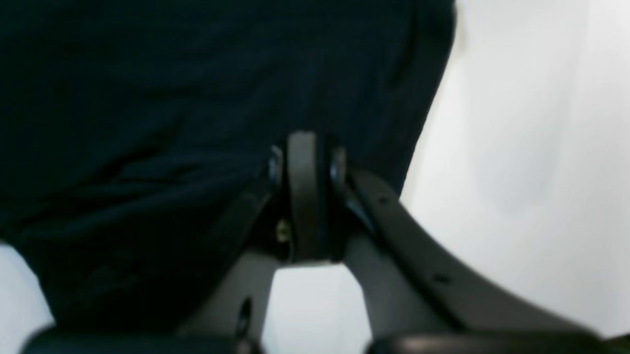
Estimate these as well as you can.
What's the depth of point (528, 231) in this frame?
Roughly 21.5 cm from the viewpoint.
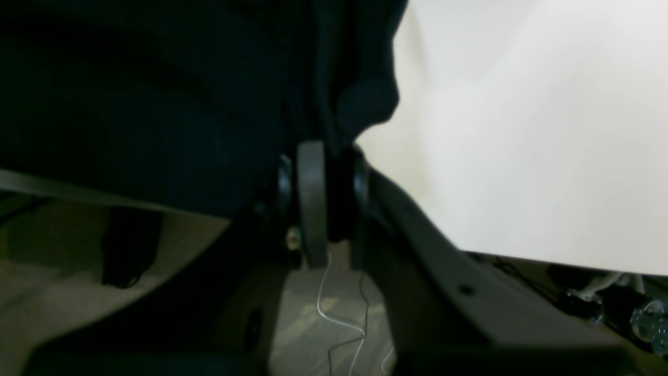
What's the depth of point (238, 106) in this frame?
Roughly 14.3 cm from the viewpoint.
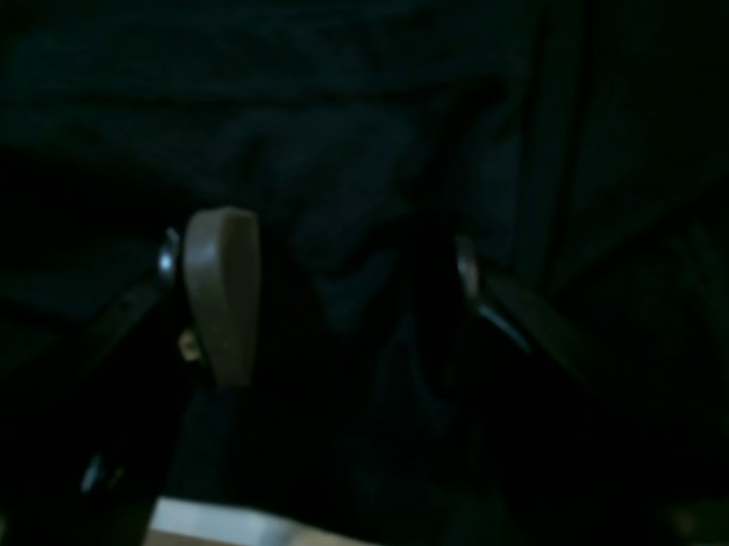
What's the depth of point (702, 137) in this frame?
Roughly 12.0 cm from the viewpoint.
